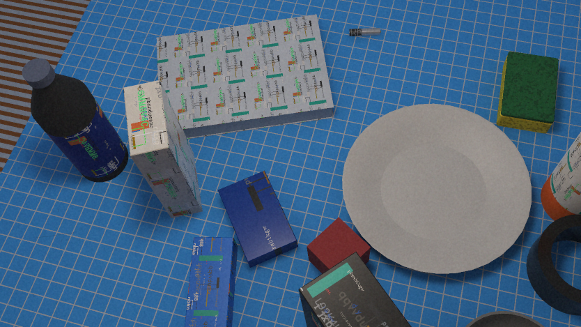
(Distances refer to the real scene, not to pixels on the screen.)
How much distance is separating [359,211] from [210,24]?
37.7cm

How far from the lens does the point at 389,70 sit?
0.872 meters

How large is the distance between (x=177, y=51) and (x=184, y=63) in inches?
0.92

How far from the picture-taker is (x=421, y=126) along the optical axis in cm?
81.4

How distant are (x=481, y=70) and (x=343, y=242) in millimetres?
335

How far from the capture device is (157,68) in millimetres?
868

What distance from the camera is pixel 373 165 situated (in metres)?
0.797

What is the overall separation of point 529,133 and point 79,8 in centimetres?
144.0

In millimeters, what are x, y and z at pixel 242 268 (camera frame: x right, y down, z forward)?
(-59, 128, 758)

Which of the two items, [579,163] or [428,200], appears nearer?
[579,163]

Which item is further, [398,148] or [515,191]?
[398,148]

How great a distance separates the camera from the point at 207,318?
0.699m

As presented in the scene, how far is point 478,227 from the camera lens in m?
0.753

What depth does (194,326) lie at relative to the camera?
27.39 inches

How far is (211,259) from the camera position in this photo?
730mm

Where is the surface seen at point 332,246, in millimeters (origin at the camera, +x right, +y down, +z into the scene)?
(48, 95, 709)

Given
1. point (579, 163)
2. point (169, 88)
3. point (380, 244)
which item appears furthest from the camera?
point (169, 88)

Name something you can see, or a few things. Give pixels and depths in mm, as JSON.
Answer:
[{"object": "bottle", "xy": [75, 122], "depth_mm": 700}, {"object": "plate", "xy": [437, 188], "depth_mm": 783}, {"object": "block", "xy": [336, 246], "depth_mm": 708}, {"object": "box", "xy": [258, 219], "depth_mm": 760}]
